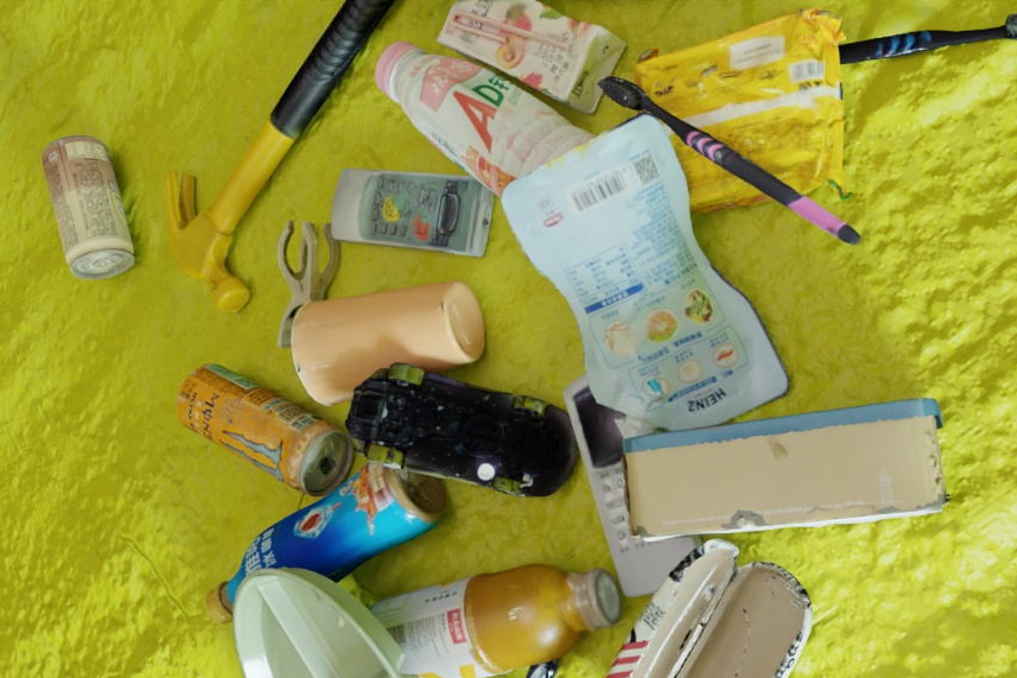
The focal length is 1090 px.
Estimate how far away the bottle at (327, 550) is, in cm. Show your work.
Edge pixels: (208, 611), (441, 479)
Actual size: about 20.0 cm
Size in pixels = sqrt((441 - 208)^2 + (611 - 479)^2) = 268 px
Distance from the camera = focal length * actual size / size in pixels = 1090 * 20.0 / 268 = 81.3 cm
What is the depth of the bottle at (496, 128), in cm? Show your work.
Edge pixels: (383, 51), (544, 163)
Actual size: about 13.4 cm
Size in pixels = sqrt((544 - 383)^2 + (163 - 51)^2) = 196 px
Distance from the camera = focal length * actual size / size in pixels = 1090 * 13.4 / 196 = 74.5 cm
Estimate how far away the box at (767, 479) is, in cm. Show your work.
Edge pixels: (626, 494), (940, 455)
Actual size: about 17.6 cm
Size in pixels = sqrt((940 - 626)^2 + (494 - 455)^2) = 316 px
Distance from the camera = focal length * actual size / size in pixels = 1090 * 17.6 / 316 = 60.7 cm
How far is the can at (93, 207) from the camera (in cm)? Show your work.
Edge pixels: (70, 136), (105, 278)
Actual size: about 13.0 cm
Size in pixels = sqrt((105 - 70)^2 + (278 - 136)^2) = 146 px
Distance from the camera = focal length * actual size / size in pixels = 1090 * 13.0 / 146 = 97.1 cm
